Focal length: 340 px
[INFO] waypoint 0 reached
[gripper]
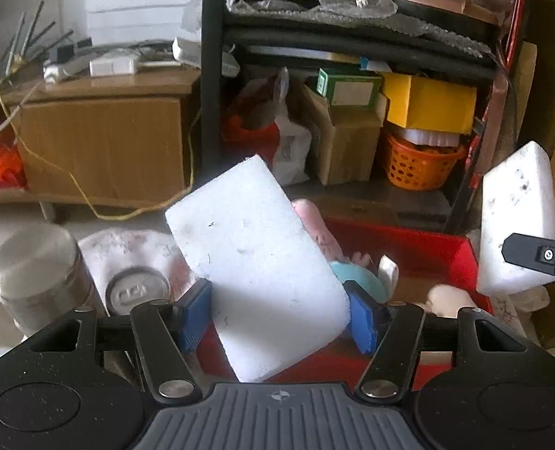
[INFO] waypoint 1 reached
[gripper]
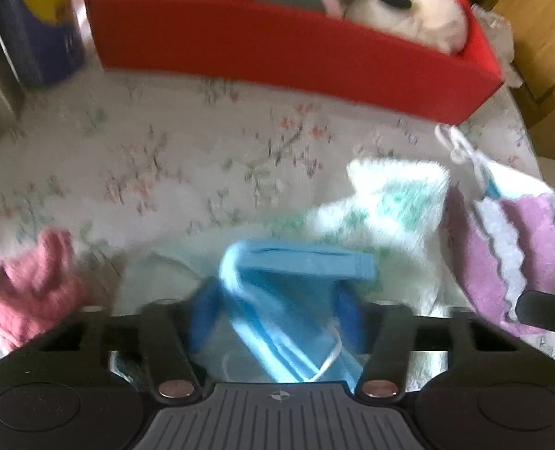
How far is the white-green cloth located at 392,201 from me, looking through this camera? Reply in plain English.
Looks like 169 mm.

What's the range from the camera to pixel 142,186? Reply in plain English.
I'd estimate 180 mm.

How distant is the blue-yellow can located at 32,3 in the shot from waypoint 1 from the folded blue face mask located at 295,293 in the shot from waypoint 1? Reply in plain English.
Close to 199 mm.

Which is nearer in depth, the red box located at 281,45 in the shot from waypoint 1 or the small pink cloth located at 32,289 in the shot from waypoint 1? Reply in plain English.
Going with the small pink cloth.

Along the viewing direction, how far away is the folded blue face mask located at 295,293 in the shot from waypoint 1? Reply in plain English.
136 mm or so.

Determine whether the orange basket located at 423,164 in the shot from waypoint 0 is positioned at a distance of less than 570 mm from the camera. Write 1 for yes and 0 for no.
0

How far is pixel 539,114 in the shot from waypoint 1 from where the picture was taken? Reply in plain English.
It's roughly 517 mm from the lens.

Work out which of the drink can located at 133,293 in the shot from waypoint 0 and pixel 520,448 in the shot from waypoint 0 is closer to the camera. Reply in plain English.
Pixel 520,448 in the shot from waypoint 0 is in front.

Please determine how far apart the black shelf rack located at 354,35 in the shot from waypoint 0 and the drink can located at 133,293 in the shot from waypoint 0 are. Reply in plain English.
492 mm or so.

